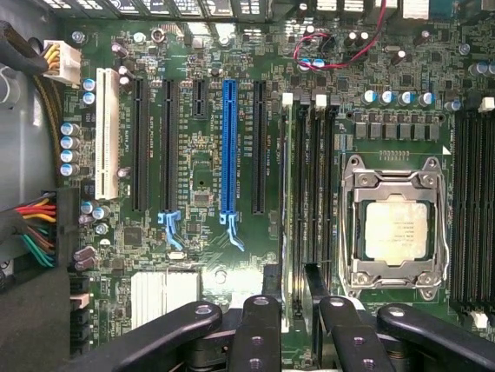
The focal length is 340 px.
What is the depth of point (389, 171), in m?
0.24
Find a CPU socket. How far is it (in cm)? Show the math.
Position in the image: (392, 210)
Endpoints: (392, 287), (396, 170)
Size in pixels = sqrt((396 - 392)^2 + (287 - 170)^2) = 117 px
Physical size ≈ 8.2 cm
Distance from the camera = focal length * physical size / size in pixels = 340 * 8.2 / 117 = 23.8 cm
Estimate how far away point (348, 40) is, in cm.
23.0
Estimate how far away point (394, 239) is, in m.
0.24
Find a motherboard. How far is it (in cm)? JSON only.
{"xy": [227, 159], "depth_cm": 23.3}
